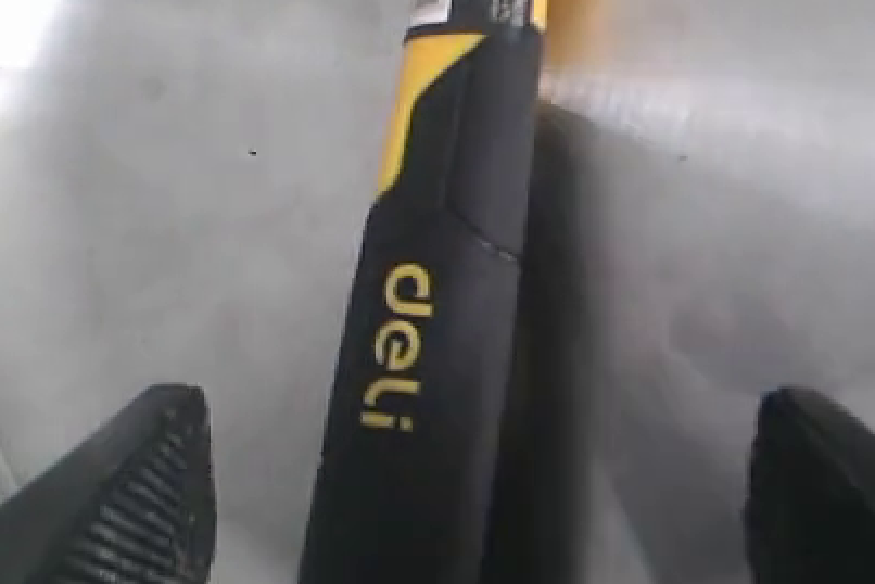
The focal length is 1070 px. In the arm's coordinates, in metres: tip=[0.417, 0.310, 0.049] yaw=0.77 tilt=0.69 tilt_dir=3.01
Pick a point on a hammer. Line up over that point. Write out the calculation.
Hammer: at (402, 491)
Spot straight below the gripper: (659, 432)
Error right in the picture ≈ -0.030 m
Error up in the picture ≈ -0.008 m
Picture right, in the arm's axes = (cos(yaw), sin(yaw)) = (cos(0.77), sin(0.77)) = (0.718, 0.696)
Picture up, in the arm's axes = (-sin(yaw), cos(yaw)) = (-0.696, 0.718)
Move = error right × picture right + error up × picture up = -0.030 × (0.718, 0.696) + (-0.008) × (-0.696, 0.718) = (-0.016, -0.027) m
Target = tip + move = (0.417, 0.310) + (-0.016, -0.027) = (0.401, 0.283) m
Distance to move = √((-0.016)² + (-0.027)²) = 0.031 m
Lined up before the move (within 0.02 m)? 0.031 ≥ 0.02, so no
